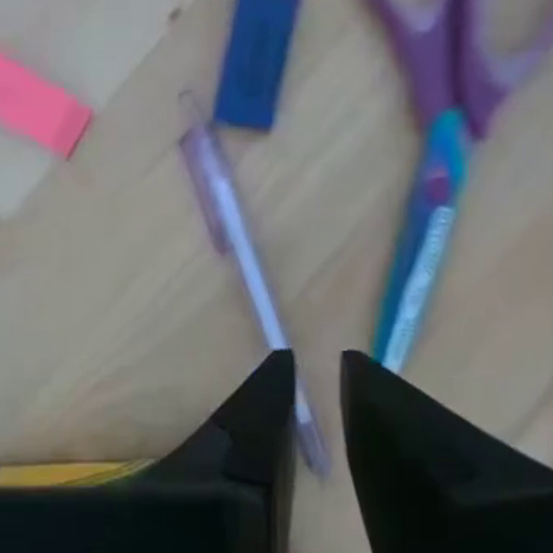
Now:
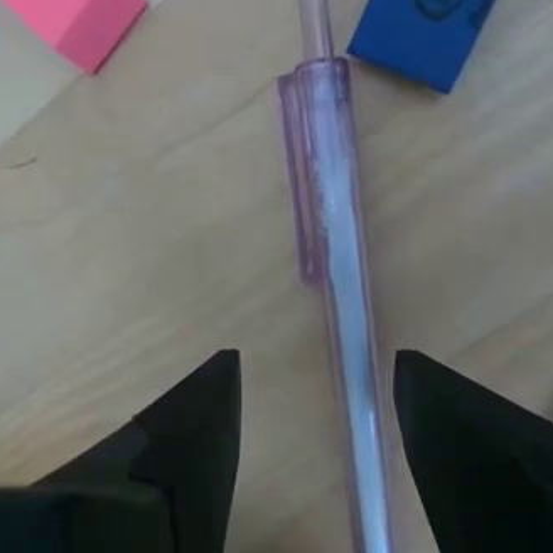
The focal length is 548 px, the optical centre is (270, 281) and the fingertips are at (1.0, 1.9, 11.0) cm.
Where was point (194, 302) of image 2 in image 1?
[150, 283]
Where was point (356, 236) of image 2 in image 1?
[242, 222]
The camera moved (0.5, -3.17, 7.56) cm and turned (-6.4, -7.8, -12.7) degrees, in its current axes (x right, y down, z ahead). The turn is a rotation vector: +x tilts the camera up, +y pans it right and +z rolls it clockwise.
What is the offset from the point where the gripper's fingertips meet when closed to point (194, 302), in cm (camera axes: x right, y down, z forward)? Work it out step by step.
Match in image 1: (150, 283)
Lens distortion: small
Without the rotation = (150, 283) rotated by (6.4, 7.8, 12.7) degrees = (234, 205)
Shift in y = 205 - 302 = -97 px
Pixels from centre = 205 - 281 = -76 px
Depth = (focal length * move down - pixels from centre * move ahead) / shift = (548 * (-3.17) - (-76) * 7.56) / (-97) = (-1737.16 - (-574.56)) / (-97) = -1162.6 / (-97) = 12.0 cm
Right of the camera = (x - centre x) * depth / focal length = (194 - 270) * 12.0 / 548 = -1.7 cm
Down from the camera = (y - centre y) * depth / focal length = (302 - 281) * 12.0 / 548 = 0.5 cm
From the fingertips = (right, down, depth) - fingertips = (-1.7, 0.5, 12.0) - (1.0, 1.9, 11.0) = (-2.7, -1.4, 1.0) cm
Between the fingers? maybe
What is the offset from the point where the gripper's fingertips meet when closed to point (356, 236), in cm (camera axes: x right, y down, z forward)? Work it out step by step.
Match in image 1: (242, 222)
Lens distortion: small
Without the rotation = (242, 222) rotated by (6.4, 7.8, 12.7) degrees = (337, 163)
Shift in y = 163 - 236 = -73 px
Pixels from centre = 163 - 281 = -118 px
Depth = (focal length * move down - pixels from centre * move ahead) / shift = (548 * (-3.17) - (-118) * 7.56) / (-73) = (-1737.16 - (-892.08)) / (-73) = -845.08 / (-73) = 11.6 cm
Right of the camera = (x - centre x) * depth / focal length = (356 - 270) * 11.6 / 548 = 1.8 cm
Down from the camera = (y - centre y) * depth / focal length = (236 - 281) * 11.6 / 548 = -1.0 cm
From the fingertips = (right, down, depth) - fingertips = (1.8, -1.0, 11.6) - (1.0, 1.9, 11.0) = (0.8, -2.9, 0.6) cm
Between the fingers? no
